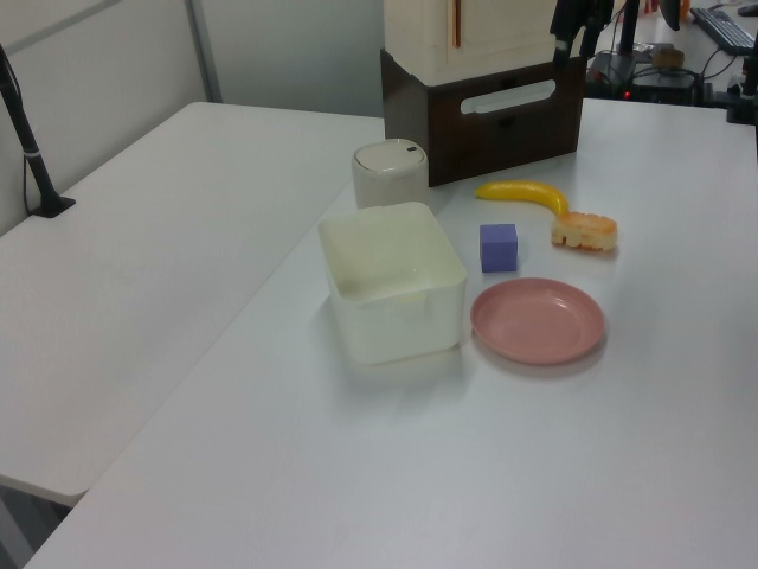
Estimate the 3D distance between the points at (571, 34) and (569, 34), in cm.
1.2
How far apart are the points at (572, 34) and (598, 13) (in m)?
0.077
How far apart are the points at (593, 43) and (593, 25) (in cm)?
2.5
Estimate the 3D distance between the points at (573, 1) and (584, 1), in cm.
3.5
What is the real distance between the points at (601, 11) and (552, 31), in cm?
9.8
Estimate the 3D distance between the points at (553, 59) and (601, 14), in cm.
10.0
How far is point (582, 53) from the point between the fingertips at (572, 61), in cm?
4.5
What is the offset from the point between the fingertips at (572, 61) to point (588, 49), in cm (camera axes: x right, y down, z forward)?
3.0, -2.5, 2.4
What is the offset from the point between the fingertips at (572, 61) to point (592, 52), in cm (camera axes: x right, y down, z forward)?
3.6, -1.9, 2.1
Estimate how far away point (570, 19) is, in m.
0.971
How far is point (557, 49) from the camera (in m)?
1.013
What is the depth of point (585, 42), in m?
1.085
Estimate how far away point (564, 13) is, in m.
0.972
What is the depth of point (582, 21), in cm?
99.2
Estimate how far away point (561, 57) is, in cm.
101.3
